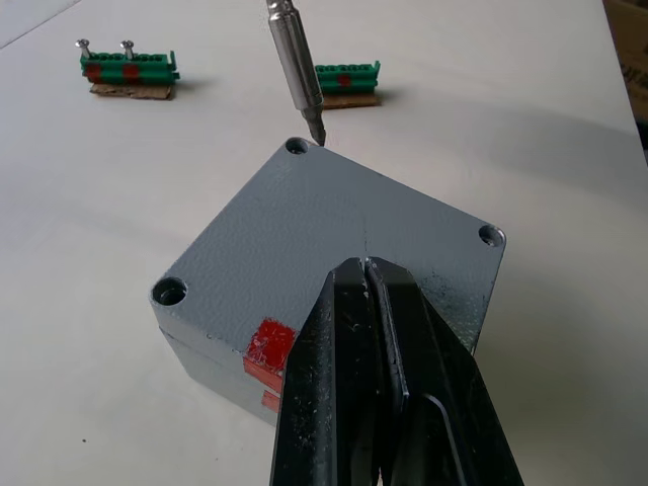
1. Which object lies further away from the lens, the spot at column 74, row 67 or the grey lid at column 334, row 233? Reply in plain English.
That's the spot at column 74, row 67.
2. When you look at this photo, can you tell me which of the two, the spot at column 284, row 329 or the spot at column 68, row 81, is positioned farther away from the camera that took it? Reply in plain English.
The spot at column 68, row 81 lies farther out.
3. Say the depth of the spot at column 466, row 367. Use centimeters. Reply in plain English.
6.5 cm from the camera.
